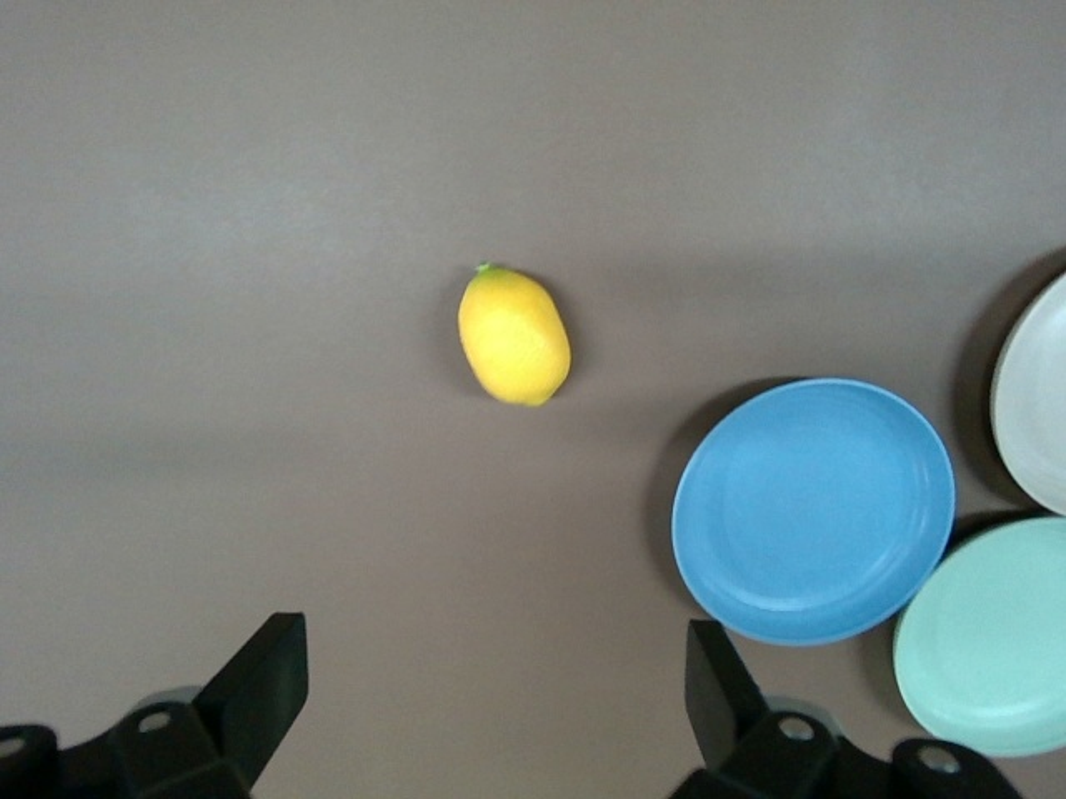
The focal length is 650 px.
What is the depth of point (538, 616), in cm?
48.6
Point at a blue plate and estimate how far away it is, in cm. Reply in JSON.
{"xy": [816, 498], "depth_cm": 46.2}
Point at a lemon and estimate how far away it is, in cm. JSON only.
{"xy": [512, 333], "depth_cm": 37.6}
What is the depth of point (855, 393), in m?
0.429
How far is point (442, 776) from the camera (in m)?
0.518
